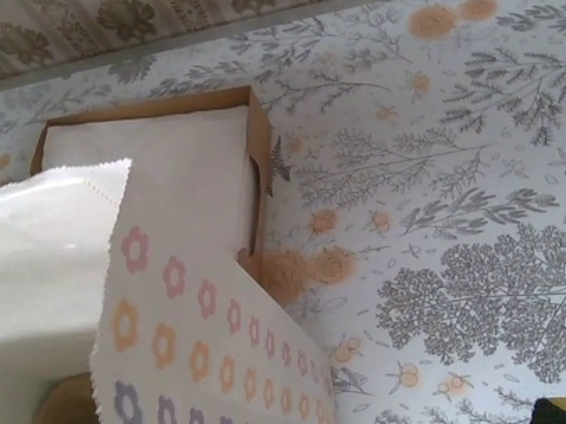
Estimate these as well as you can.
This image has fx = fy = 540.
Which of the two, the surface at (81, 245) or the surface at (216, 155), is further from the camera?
surface at (216, 155)
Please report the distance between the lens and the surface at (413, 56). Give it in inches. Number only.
19.1
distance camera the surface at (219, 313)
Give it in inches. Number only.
7.9
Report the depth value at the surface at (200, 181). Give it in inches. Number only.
17.2
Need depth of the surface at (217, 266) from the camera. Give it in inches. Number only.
8.2
